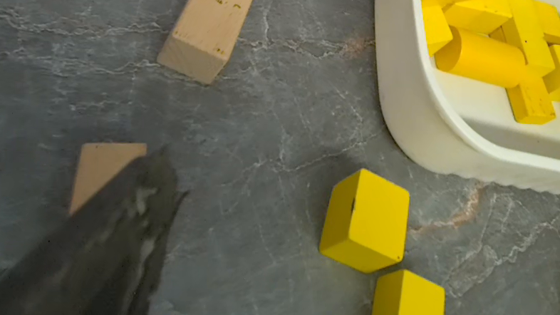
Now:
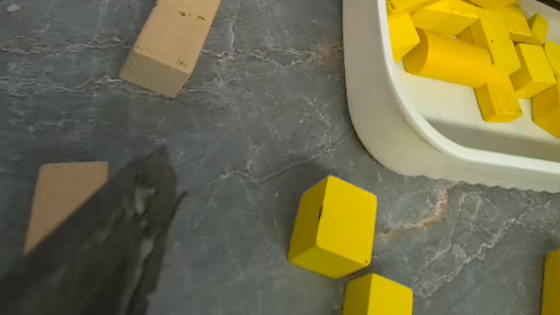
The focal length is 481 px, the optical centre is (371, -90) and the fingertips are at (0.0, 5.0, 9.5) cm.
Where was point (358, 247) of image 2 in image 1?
[389, 242]
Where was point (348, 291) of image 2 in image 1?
[379, 286]
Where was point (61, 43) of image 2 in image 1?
[102, 25]
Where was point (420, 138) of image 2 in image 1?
[454, 135]
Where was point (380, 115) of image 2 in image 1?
[414, 110]
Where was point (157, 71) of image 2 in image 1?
[195, 57]
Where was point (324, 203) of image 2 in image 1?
[356, 196]
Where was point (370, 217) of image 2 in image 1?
[402, 213]
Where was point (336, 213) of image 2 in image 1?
[368, 207]
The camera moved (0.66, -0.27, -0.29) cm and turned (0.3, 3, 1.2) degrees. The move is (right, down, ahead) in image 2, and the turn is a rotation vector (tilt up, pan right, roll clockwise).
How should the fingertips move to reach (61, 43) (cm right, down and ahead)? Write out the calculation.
Match in image 1: (102, 25)
Lens distortion: small
Corrected for the turn = (102, 25) rotated by (-0.3, -3, -1.2) degrees = (70, 37)
Disparity in x = 70 - 61 = 9 px, too small to triangulate
Depth by eye: about 23.3 cm
Right of the camera: about -15.1 cm
Down from the camera: about 6.0 cm
From the fingertips = (right, down, depth) - fingertips = (-15.1, 6.0, 23.3) - (0.0, 5.0, 9.5) = (-15.1, 1.0, 13.8) cm
Would closing now pinch that exact spot? no
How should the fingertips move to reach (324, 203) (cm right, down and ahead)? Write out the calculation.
Match in image 1: (356, 196)
Lens distortion: small
Corrected for the turn = (356, 196) rotated by (-0.3, -3, -1.2) degrees = (337, 201)
Disparity in x = 337 - 324 = 13 px
Pixels from centre = 337 - 371 = -34 px
Depth = (focal length * move right - pixels from centre * move ahead) / disparity = (481 * 0.66 - (-34) * (-0.29)) / 13 = (317.46 - 9.86) / 13 = 307.6 / 13 = 23.7 cm
Right of the camera: about -2.3 cm
Down from the camera: about 13.6 cm
From the fingertips = (right, down, depth) - fingertips = (-2.3, 13.6, 23.7) - (0.0, 5.0, 9.5) = (-2.3, 8.6, 14.2) cm
Would closing now pinch that exact spot? no
